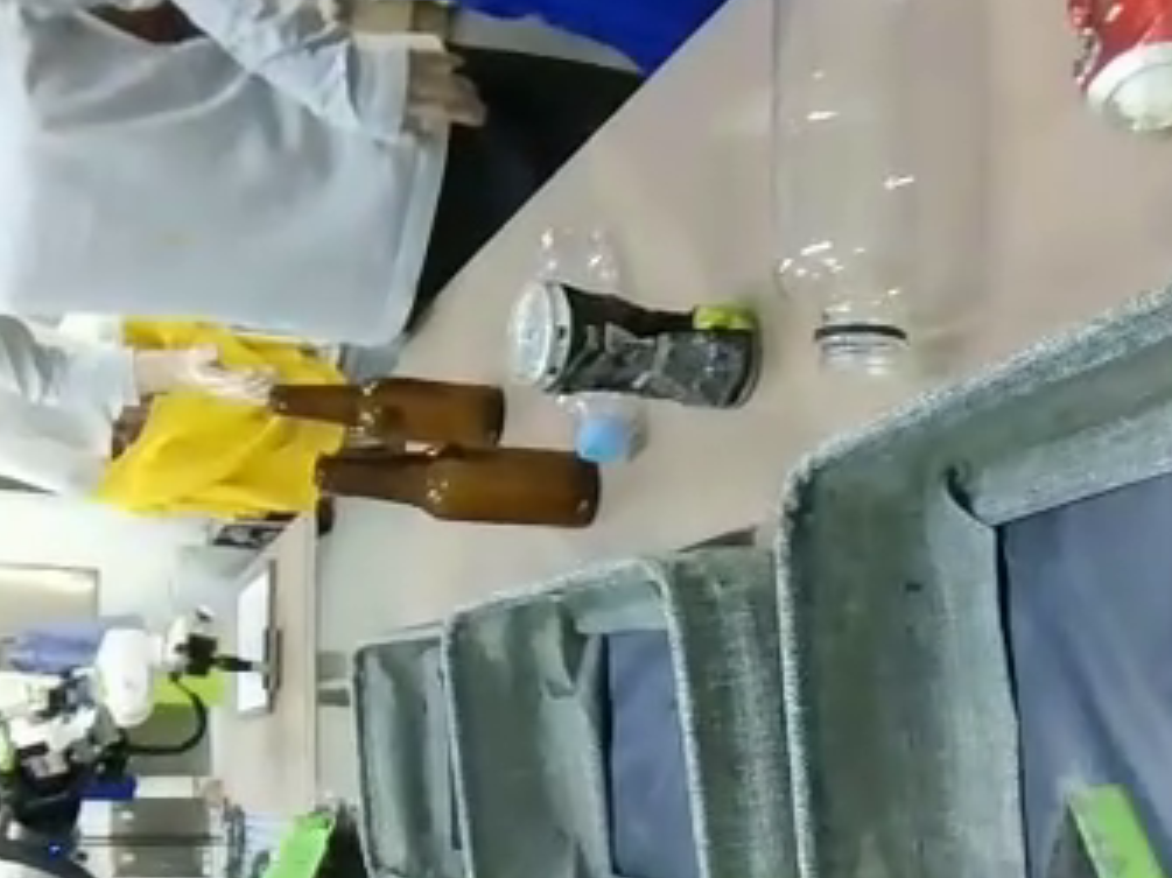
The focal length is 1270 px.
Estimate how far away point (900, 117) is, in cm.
58.3
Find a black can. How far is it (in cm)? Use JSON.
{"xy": [575, 337], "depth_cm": 62.6}
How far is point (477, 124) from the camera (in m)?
1.140
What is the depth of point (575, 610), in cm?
78.9
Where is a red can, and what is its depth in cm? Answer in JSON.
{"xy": [1149, 47], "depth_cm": 39.1}
